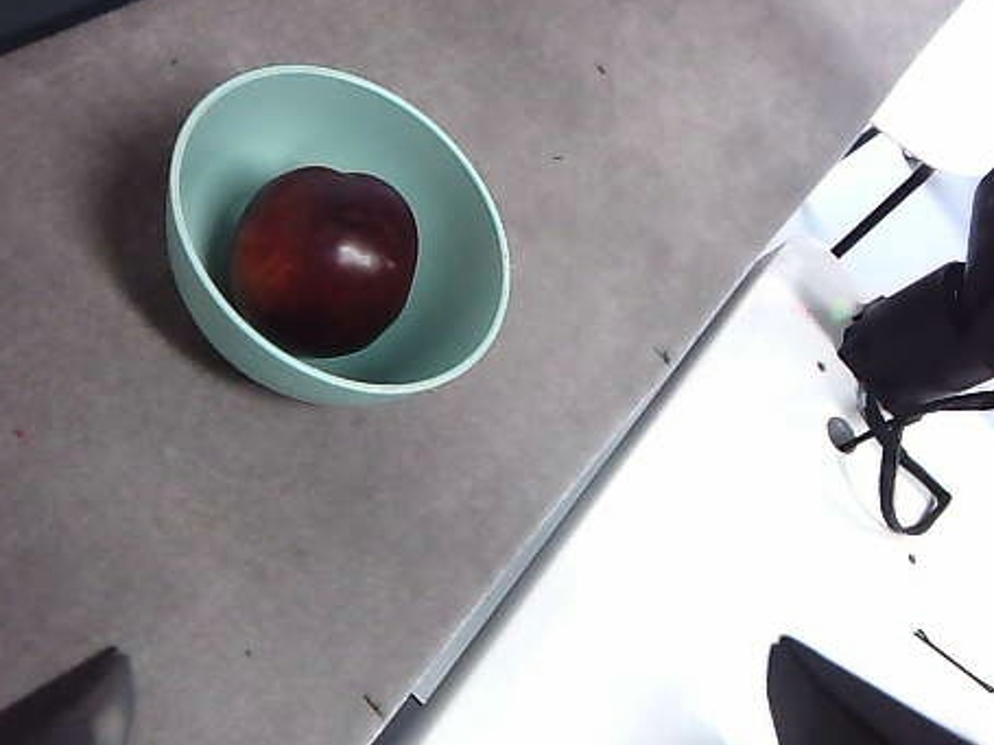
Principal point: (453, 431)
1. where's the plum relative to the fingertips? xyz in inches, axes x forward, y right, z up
7.6, -1.7, 3.3
